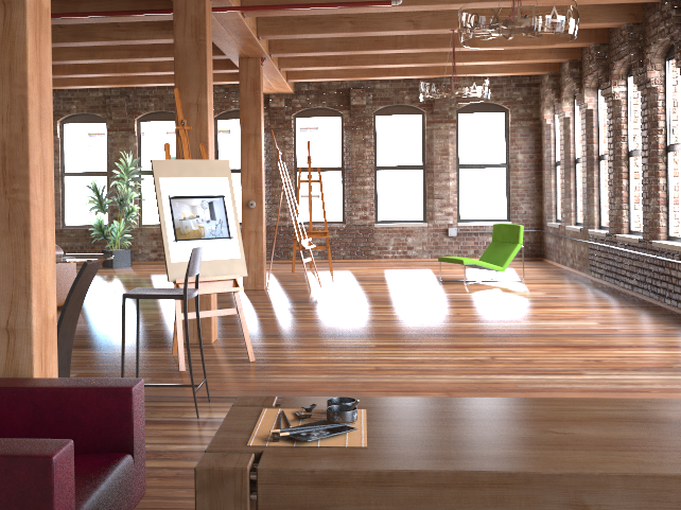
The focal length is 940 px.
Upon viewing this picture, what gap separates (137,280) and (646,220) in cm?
724

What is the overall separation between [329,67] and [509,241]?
361 centimetres

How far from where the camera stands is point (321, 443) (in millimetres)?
2818

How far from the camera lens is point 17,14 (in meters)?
3.55

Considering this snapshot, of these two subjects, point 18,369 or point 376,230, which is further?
point 376,230

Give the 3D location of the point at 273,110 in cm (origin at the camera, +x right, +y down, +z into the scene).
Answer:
(-122, -262, 1694)

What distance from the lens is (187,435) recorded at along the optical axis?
5.06 metres

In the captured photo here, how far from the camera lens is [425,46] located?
40.0ft

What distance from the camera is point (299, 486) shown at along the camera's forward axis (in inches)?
101

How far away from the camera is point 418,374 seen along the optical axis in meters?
6.71

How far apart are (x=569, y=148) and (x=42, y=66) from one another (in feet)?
40.5

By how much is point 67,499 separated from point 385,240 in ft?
48.3

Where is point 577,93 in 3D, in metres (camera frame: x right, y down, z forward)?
(3.40, -2.33, 13.75)

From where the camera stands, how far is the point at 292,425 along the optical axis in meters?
3.03

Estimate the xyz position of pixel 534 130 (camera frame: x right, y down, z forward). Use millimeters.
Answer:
(3445, -2228, 17044)

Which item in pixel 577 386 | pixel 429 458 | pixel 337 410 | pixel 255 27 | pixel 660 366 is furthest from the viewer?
pixel 255 27

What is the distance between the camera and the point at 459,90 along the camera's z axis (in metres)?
10.5

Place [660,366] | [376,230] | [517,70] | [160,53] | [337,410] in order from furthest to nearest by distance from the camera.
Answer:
[376,230] > [517,70] > [160,53] > [660,366] > [337,410]

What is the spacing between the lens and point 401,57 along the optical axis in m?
13.7

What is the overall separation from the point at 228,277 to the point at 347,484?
15.5ft

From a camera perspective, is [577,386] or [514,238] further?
[514,238]

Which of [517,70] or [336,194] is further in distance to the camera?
[336,194]

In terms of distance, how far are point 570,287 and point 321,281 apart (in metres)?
3.41
